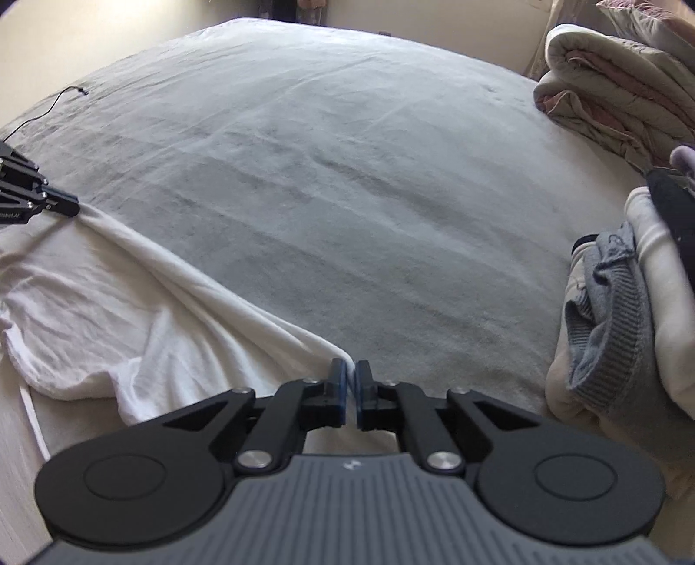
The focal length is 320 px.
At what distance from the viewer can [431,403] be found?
3.33 inches

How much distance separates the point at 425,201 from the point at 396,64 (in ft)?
1.897

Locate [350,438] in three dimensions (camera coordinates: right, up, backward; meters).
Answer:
(0.001, -0.069, -0.138)

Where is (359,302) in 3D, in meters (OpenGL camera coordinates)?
(0.006, -0.009, -0.206)

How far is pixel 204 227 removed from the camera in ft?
0.776

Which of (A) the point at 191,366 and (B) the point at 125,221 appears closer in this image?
(A) the point at 191,366

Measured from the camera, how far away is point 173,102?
41.2 cm

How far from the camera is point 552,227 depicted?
0.924 feet

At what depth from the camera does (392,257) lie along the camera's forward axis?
23.2 cm

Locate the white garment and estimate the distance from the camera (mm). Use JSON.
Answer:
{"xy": [130, 304], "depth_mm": 186}

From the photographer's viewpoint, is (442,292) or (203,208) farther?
(203,208)

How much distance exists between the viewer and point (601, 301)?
0.459ft

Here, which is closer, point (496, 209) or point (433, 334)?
point (433, 334)

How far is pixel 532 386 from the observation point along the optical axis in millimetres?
177

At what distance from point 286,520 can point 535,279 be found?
0.834 feet

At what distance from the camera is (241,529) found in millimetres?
38

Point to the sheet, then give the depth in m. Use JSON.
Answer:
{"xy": [347, 173], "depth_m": 0.296}

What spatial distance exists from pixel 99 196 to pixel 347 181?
10.41 inches

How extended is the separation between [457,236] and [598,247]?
11.8 centimetres

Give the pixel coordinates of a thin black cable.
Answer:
(47, 111)
